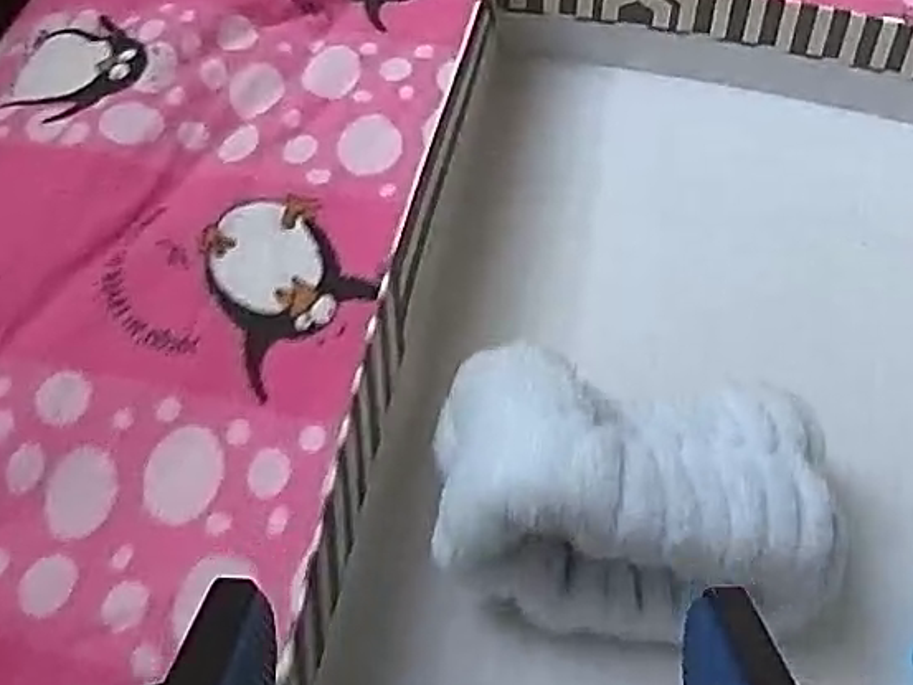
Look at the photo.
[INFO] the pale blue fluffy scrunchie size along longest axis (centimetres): 8
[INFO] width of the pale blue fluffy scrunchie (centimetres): 5
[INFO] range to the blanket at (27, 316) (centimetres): 25
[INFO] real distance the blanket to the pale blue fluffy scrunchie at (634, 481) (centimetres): 16
